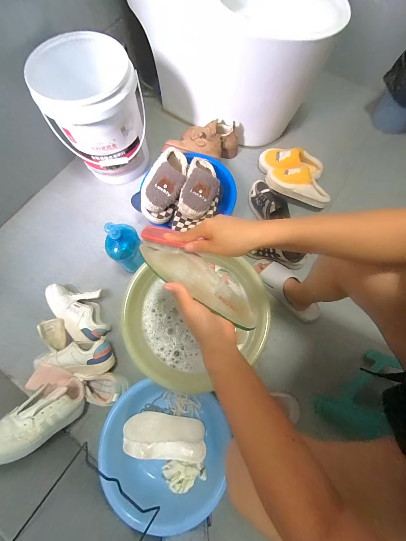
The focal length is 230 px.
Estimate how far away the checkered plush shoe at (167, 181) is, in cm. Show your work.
Opposite edges: (176, 148), (148, 221)
Actual size parallel to the image plane ≈ 26.3 cm
Apparent size = √((176 - 148)² + (221 - 148)²) = 78 px
Depth = focal length × actual size / apparent size = 230 × 26.3 / 78 = 77.6 cm
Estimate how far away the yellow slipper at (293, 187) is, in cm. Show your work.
Opposite edges: (266, 173), (330, 198)
Actual size parallel to the image plane ≈ 26.4 cm
Apparent size = √((330 - 266)² + (198 - 173)²) = 69 px
Depth = focal length × actual size / apparent size = 230 × 26.4 / 69 = 88.0 cm
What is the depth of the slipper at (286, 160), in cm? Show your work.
Opposite edges: (258, 159), (323, 166)
Actual size parallel to the image plane ≈ 25.9 cm
Apparent size = √((323 - 258)² + (166 - 159)²) = 65 px
Depth = focal length × actual size / apparent size = 230 × 25.9 / 65 = 91.6 cm
